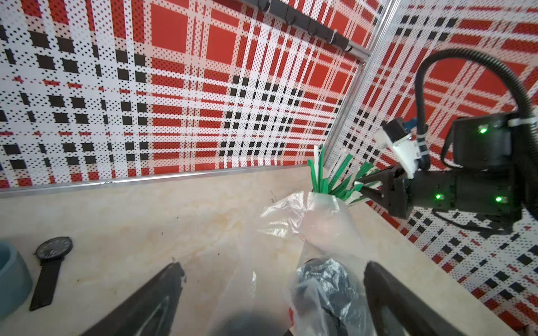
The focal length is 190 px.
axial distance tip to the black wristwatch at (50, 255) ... 14.7 cm
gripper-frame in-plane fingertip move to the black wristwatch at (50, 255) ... 35.5 cm to the left, then 16.8 cm down
